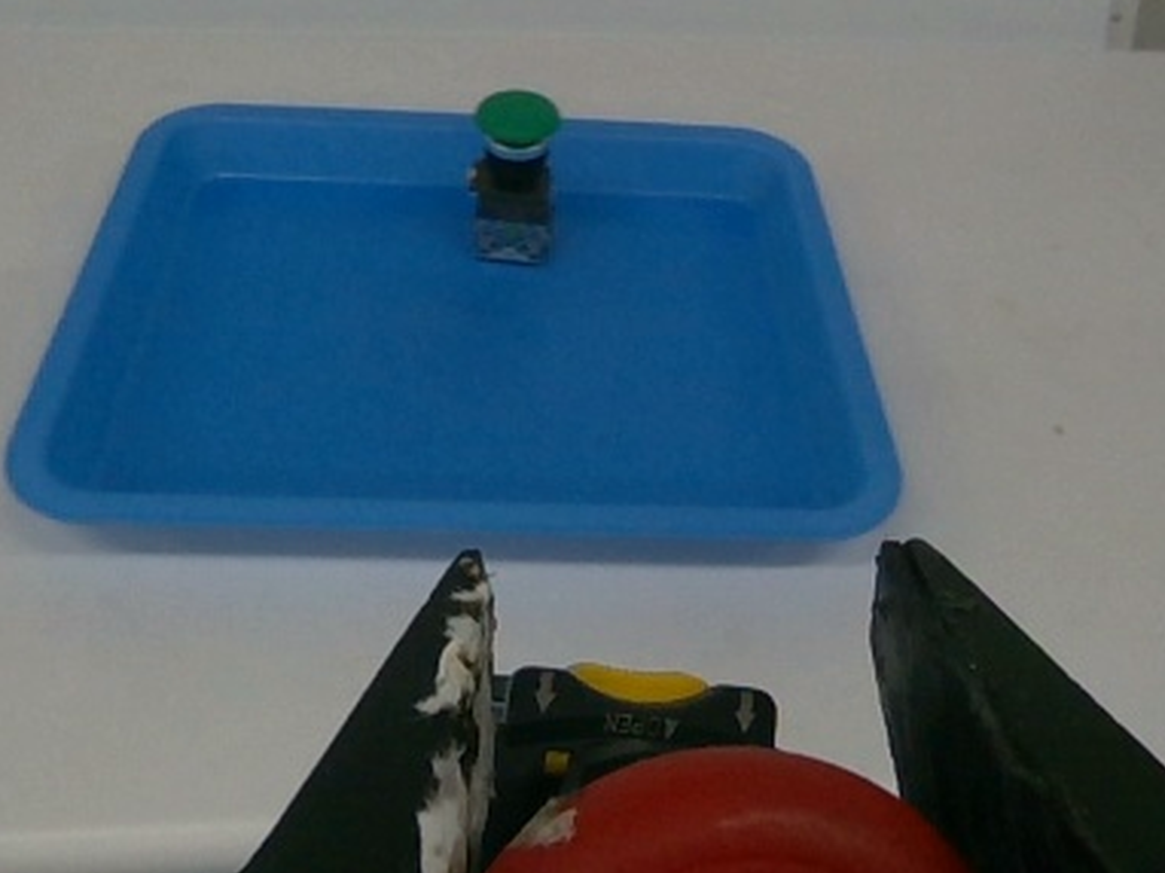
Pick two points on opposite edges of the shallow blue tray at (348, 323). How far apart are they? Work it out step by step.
True span ≈ 33.0 cm
Edge pixels: (61, 315), (862, 340)
Span in pixels = √((862 − 61)² + (340 − 315)²) = 801 px
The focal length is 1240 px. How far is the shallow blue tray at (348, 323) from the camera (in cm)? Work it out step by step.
Distance from the camera = focal length × true span ÷ span in pixels = 1240 × 33.0 ÷ 801 = 51.1 cm
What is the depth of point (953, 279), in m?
0.607
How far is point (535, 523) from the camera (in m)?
0.437
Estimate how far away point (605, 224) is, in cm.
61.2
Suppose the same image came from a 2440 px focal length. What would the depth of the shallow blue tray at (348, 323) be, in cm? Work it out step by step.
Distance from the camera = focal length × true span ÷ span in pixels = 2440 × 33.0 ÷ 801 = 100.5 cm
